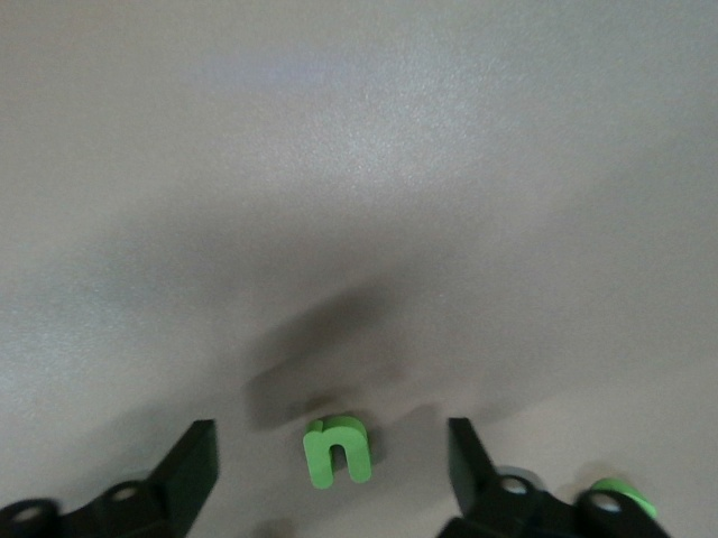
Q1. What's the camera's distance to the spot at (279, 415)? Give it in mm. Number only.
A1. 160

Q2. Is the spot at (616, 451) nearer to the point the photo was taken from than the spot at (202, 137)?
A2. Nope.

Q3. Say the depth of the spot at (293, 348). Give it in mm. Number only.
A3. 156

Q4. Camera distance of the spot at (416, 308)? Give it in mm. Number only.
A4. 155

